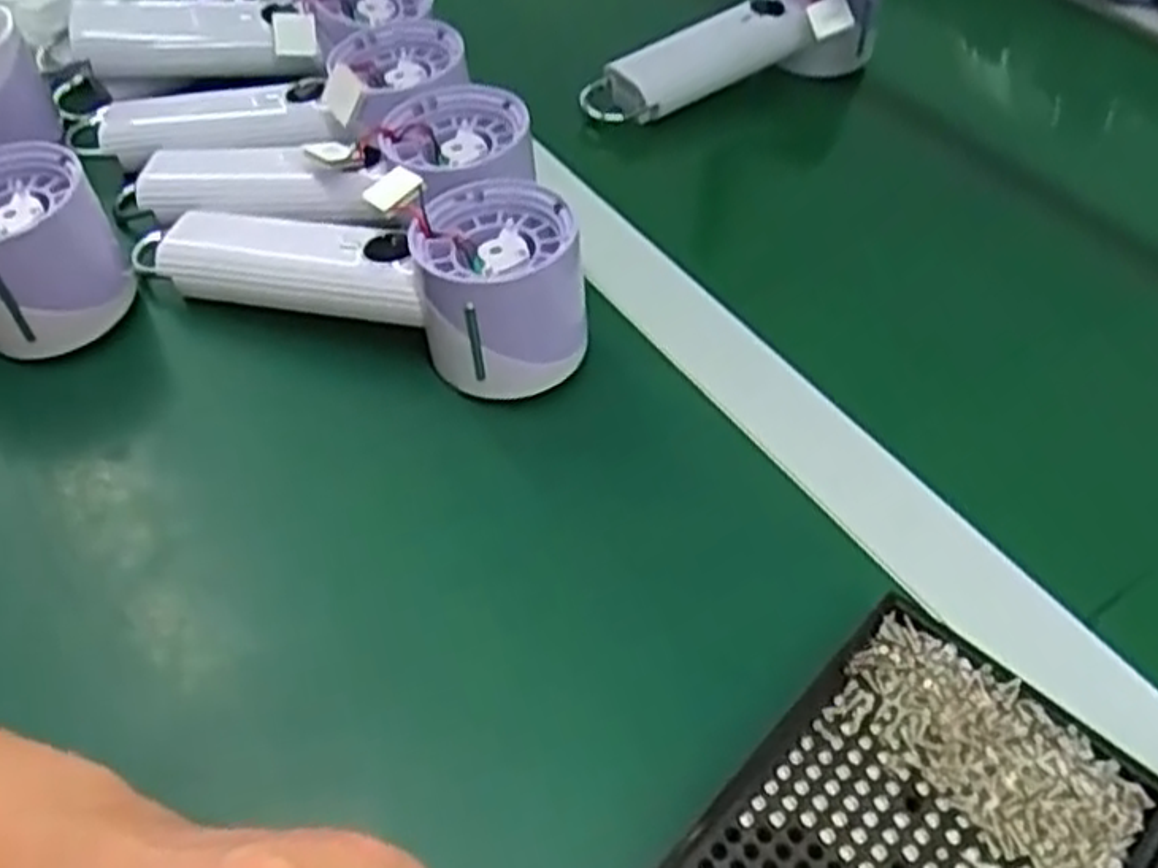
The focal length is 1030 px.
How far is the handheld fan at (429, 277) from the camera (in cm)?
41.1
